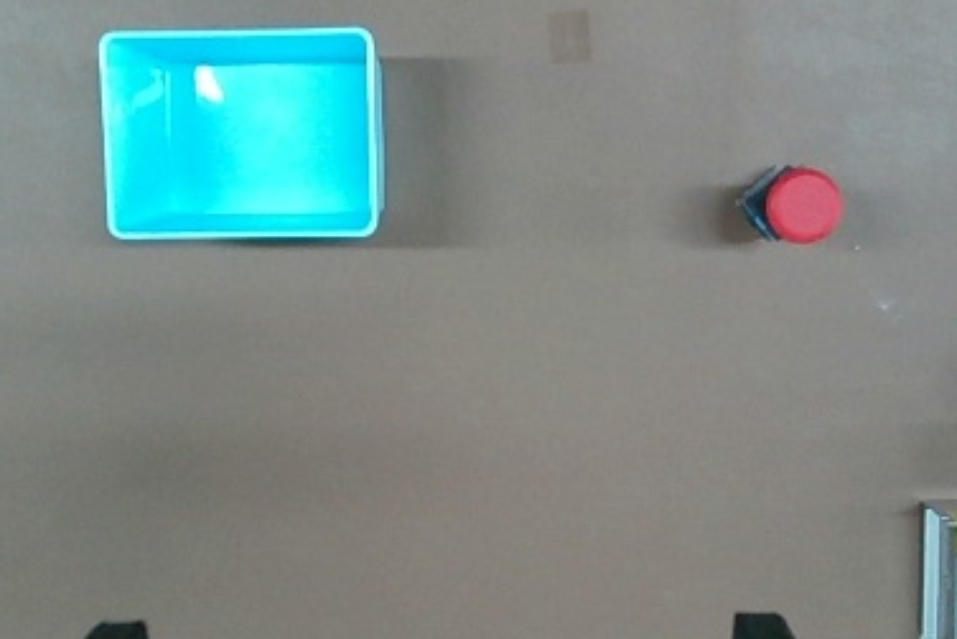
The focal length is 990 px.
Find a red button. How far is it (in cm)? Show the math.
Position in the image: (803, 199)
Opposite edges: (767, 206), (843, 206)
Apparent size = 843 - 767 = 76 px
Real size: about 4.0 cm
Distance from the camera = focal length * real size / apparent size = 990 * 4.0 / 76 = 52.1 cm
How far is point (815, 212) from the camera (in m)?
0.51
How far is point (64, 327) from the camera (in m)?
0.60
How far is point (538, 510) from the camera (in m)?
0.60
